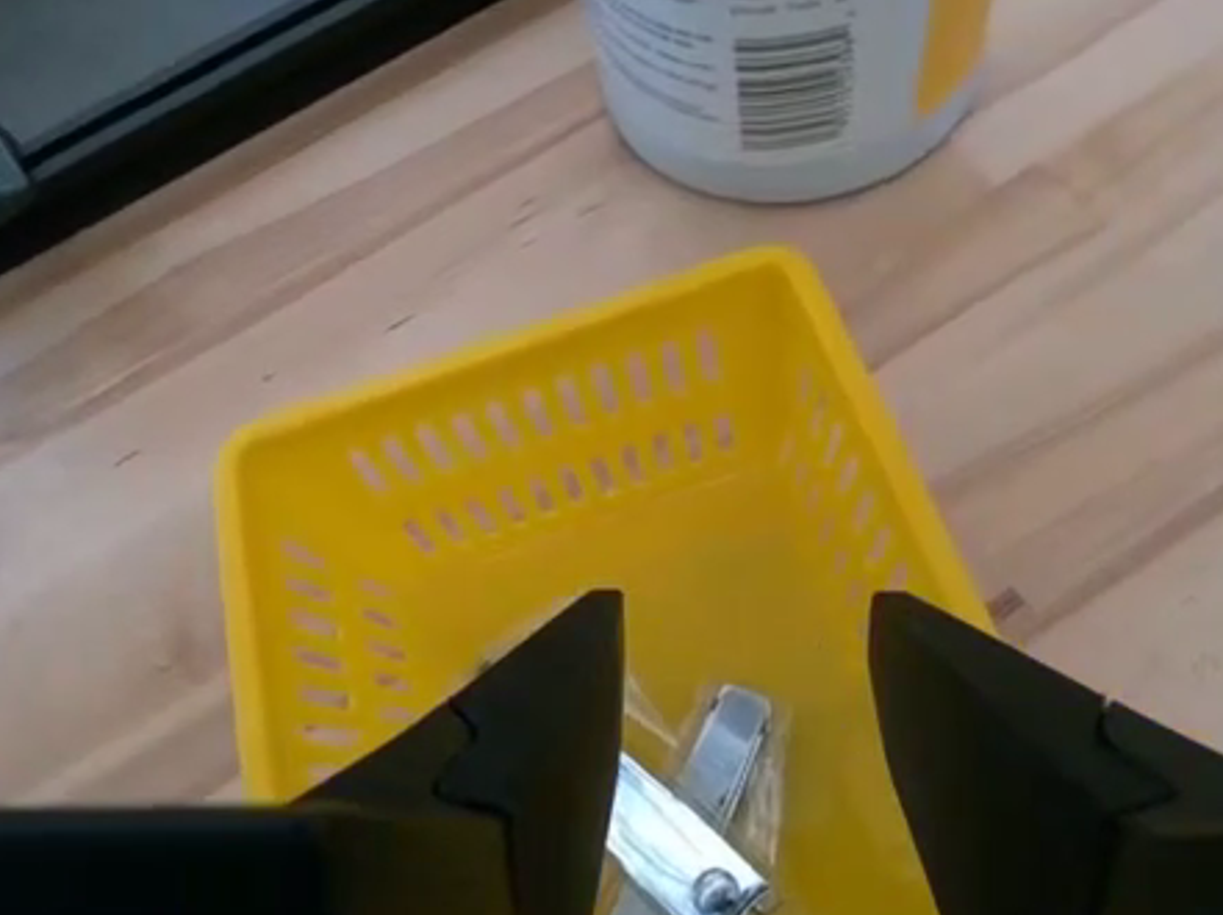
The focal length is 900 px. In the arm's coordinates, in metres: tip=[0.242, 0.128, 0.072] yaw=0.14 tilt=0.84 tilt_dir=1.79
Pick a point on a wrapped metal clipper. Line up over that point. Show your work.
Wrapped metal clipper: pixel (705, 805)
Spot straight below the gripper: (760, 758)
Error right in the image ≈ -0.011 m
Error up in the image ≈ -0.009 m
Image right, in the arm's axes = (cos(yaw), sin(yaw)) = (cos(0.14), sin(0.14)) = (0.990, 0.140)
Image up, in the arm's axes = (-sin(yaw), cos(yaw)) = (-0.140, 0.990)
Move = error right × image right + error up × image up = -0.011 × (0.990, 0.140) + (-0.009) × (-0.140, 0.990) = (-0.010, -0.010) m
Goal = tip + move = (0.242, 0.128) + (-0.010, -0.010) = (0.232, 0.118) m
Length of the move = √((-0.010)² + (-0.010)²) = 0.014 m
Lined up before moving (within 0.02 m)? 0.014 < 0.02, so yes
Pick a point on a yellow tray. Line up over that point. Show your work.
Yellow tray: pixel (525, 364)
Spot straight below the gripper: (760, 758)
Error right in the image ≈ -0.039 m
Error up in the image ≈ 0.061 m
Image right, in the arm's axes = (cos(yaw), sin(yaw)) = (cos(0.14), sin(0.14)) = (0.990, 0.140)
Image up, in the arm's axes = (-sin(yaw), cos(yaw)) = (-0.140, 0.990)
Move = error right × image right + error up × image up = -0.039 × (0.990, 0.140) + 0.061 × (-0.140, 0.990) = (-0.047, 0.055) m
Goal = tip + move = (0.242, 0.128) + (-0.047, 0.055) = (0.195, 0.183) m
Length of the move = √((-0.047)² + 0.055²) = 0.072 m
Lined up before moving (within 0.02 m)? 0.072 ≥ 0.02, so no
